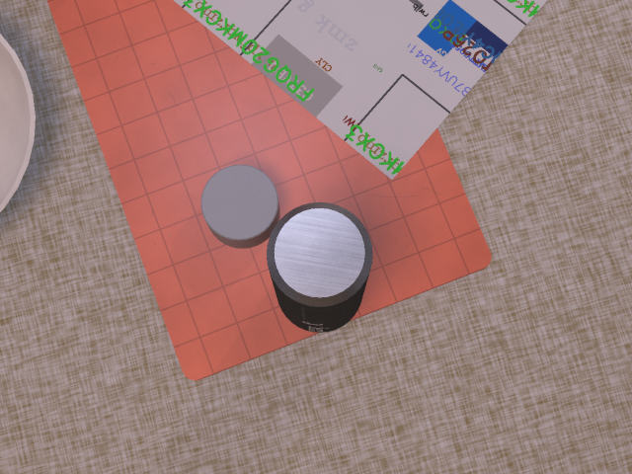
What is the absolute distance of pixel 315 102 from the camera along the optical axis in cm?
69.8

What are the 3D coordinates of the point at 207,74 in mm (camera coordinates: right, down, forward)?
(-69, -104, 702)

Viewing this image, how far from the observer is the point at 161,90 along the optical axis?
2.298 ft

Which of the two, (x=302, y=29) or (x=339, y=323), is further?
(x=302, y=29)

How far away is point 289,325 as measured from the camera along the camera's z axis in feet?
2.205

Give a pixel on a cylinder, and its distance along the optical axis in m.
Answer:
(240,205), 0.656 m

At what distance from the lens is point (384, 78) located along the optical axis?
2.300 feet

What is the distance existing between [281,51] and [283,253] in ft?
0.671

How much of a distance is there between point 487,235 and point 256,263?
0.145 meters

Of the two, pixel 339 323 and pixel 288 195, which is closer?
pixel 339 323

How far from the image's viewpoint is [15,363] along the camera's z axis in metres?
0.671

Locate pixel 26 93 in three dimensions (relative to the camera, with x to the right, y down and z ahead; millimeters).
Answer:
(-173, -86, 657)

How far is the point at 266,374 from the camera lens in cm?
66.9

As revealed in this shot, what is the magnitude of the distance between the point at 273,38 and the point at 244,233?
0.451 feet

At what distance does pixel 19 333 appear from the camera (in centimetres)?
67.5

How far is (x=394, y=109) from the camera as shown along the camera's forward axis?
69.7 cm

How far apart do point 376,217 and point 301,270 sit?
0.496 feet
